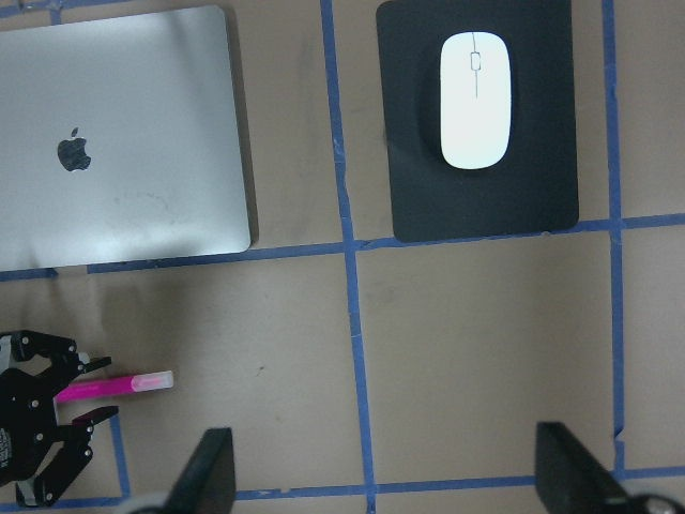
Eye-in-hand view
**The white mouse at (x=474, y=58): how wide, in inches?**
approx. 2.3 in

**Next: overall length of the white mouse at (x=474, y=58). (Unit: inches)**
approx. 4.4 in

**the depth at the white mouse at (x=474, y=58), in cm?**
approx. 41.1 cm

